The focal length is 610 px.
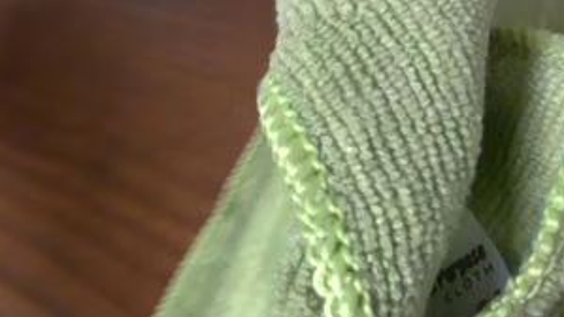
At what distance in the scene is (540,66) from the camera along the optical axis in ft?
0.40

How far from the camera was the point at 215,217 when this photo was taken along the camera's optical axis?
0.20 m

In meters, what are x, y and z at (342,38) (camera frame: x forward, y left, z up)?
(0.102, -0.010, 0.019)

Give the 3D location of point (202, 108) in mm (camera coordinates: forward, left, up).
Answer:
(224, 27, 17)

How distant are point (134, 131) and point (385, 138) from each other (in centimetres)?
15.4

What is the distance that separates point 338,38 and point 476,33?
23 mm

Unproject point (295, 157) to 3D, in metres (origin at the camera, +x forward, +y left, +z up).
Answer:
(0.095, -0.002, 0.000)

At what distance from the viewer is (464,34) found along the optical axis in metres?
0.10

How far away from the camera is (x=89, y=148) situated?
0.23m

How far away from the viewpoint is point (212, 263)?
0.626 ft

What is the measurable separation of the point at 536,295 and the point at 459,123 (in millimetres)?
36

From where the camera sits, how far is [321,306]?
3.32 inches

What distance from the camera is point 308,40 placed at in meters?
0.10

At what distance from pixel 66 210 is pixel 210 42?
0.262ft

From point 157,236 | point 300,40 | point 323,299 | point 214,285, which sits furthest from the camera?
point 157,236

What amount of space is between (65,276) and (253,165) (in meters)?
0.08

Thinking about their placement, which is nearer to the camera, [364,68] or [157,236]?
[364,68]

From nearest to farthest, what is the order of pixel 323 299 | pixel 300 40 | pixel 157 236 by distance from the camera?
pixel 323 299, pixel 300 40, pixel 157 236

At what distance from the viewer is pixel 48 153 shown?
24.0 cm

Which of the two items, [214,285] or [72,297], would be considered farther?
[72,297]

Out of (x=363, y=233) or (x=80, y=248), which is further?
(x=80, y=248)

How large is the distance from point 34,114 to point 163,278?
0.306ft

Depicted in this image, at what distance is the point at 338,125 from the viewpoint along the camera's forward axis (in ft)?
0.31
